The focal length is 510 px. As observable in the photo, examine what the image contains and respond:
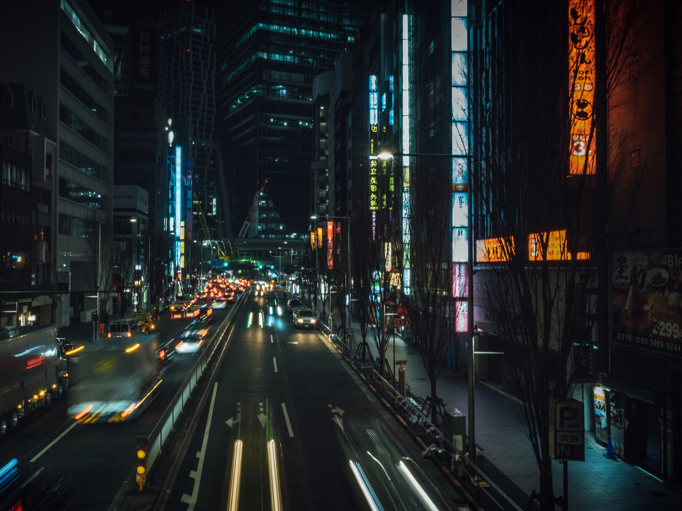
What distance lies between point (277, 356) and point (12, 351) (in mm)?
19891

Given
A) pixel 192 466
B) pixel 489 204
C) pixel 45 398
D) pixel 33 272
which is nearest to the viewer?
pixel 489 204

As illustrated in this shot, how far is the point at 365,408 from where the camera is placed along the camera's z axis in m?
20.8

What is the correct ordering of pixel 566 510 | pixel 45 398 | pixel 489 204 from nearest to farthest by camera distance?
pixel 566 510, pixel 489 204, pixel 45 398

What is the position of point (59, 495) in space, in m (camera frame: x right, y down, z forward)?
(-6.25, 5.34, 10.52)

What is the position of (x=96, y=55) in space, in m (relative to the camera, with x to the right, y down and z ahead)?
(-30.36, -24.85, 60.12)

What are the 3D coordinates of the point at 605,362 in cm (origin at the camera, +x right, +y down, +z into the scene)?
(771, 319, 1597)

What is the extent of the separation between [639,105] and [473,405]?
935 cm

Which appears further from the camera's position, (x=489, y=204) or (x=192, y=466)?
(x=192, y=466)

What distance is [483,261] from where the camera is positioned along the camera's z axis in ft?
69.2

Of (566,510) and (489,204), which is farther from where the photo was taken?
(489,204)

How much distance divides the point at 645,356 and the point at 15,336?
1887cm

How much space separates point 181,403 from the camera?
18.6 metres

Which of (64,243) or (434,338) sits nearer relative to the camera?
(434,338)

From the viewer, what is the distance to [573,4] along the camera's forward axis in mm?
15498

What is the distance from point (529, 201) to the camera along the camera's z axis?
402 inches

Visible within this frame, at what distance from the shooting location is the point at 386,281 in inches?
938

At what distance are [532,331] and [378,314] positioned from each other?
2203cm

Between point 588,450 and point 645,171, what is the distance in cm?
836

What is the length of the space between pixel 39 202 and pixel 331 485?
139 ft

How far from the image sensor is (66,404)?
19.6 meters

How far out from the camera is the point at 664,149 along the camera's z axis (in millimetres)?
14106

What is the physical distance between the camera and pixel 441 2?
1180 inches
